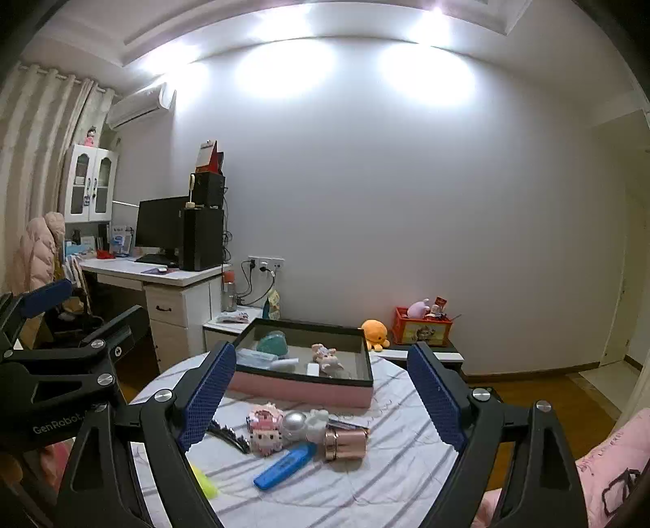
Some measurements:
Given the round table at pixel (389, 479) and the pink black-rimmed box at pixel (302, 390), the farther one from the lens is the pink black-rimmed box.
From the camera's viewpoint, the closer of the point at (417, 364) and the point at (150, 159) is the point at (417, 364).
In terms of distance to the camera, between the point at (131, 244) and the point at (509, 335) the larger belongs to the point at (131, 244).
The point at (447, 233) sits 1.41 m from the camera.
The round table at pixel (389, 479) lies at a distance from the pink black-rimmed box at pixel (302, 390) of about 0.21 m.
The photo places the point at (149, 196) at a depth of 1.66 m.
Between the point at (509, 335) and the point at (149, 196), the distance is 3.06 m.
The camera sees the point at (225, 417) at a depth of 0.33 m.
